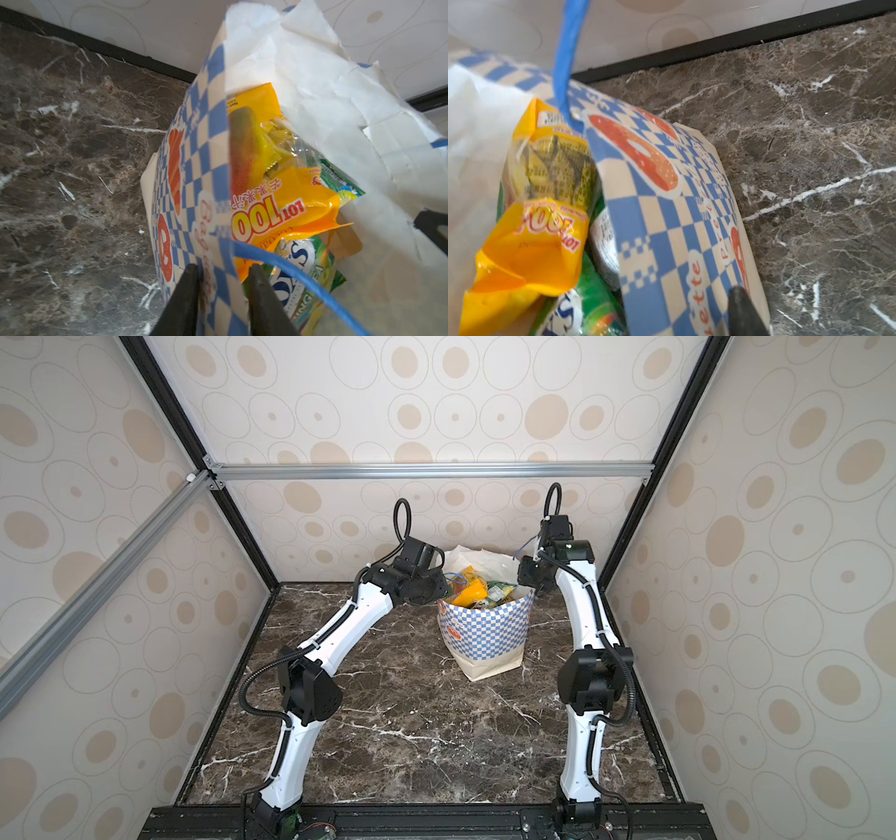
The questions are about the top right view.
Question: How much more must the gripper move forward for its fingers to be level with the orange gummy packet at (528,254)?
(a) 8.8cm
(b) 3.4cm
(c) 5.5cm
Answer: (c)

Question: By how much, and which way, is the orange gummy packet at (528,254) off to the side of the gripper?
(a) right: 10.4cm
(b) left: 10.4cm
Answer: (b)

